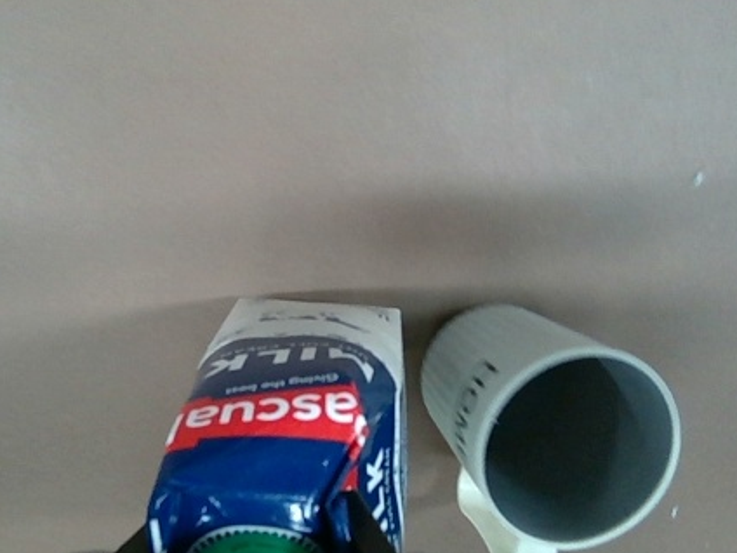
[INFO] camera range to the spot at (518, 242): 34.8 centimeters
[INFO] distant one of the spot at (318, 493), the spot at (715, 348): The spot at (715, 348)
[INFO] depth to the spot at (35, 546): 32.9 centimeters
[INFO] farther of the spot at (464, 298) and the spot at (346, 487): The spot at (464, 298)
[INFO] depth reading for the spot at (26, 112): 29.6 centimeters
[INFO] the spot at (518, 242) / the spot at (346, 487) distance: 23.1 centimeters
